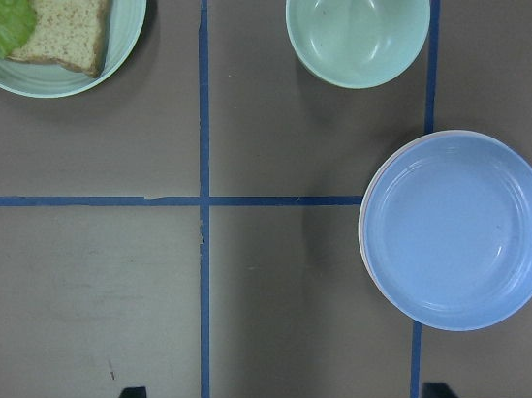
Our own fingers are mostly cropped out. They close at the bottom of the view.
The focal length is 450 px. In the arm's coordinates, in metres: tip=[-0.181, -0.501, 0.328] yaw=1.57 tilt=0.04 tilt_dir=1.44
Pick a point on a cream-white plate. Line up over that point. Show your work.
Cream-white plate: pixel (41, 81)
Going straight down, the gripper lands at: (245, 252)
Gap right in the image ≈ -0.205 m
Gap up in the image ≈ 0.181 m
Image right, in the arm's axes = (cos(yaw), sin(yaw)) = (cos(1.57), sin(1.57)) = (0.001, 1.000)
Image up, in the arm's axes = (-sin(yaw), cos(yaw)) = (-1.000, 0.001)
Move = gap right × image right + gap up × image up = -0.205 × (0.001, 1.000) + 0.181 × (-1.000, 0.001) = (-0.181, -0.205) m
Goal = tip + move = (-0.181, -0.501) + (-0.181, -0.205) = (-0.362, -0.706) m
Distance to move = √((-0.181)² + (-0.205)²) = 0.273 m
Lined up already (within 0.02 m)? 0.273 ≥ 0.02, so no
